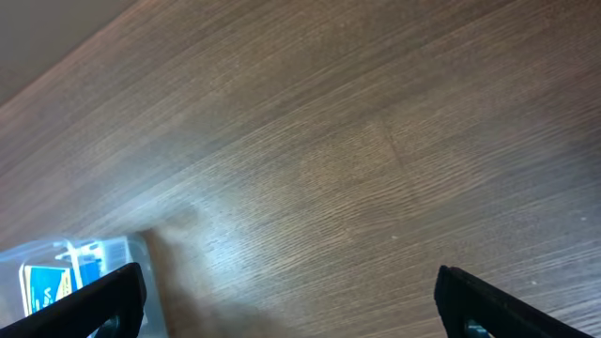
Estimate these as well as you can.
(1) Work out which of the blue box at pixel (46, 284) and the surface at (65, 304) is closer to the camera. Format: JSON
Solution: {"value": "surface at (65, 304)"}
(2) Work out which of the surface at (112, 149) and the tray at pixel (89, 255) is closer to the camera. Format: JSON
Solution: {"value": "tray at pixel (89, 255)"}
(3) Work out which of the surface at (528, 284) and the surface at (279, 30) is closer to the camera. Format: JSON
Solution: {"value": "surface at (528, 284)"}
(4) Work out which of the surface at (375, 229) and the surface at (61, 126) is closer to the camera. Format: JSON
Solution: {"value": "surface at (375, 229)"}
